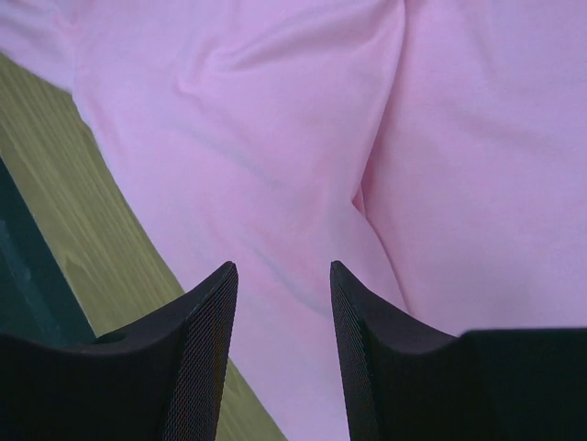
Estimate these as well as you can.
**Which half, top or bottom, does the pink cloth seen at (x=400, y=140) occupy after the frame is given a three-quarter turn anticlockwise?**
bottom

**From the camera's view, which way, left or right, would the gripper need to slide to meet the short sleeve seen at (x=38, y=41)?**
left

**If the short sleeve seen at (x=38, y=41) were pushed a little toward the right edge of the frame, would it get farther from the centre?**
no

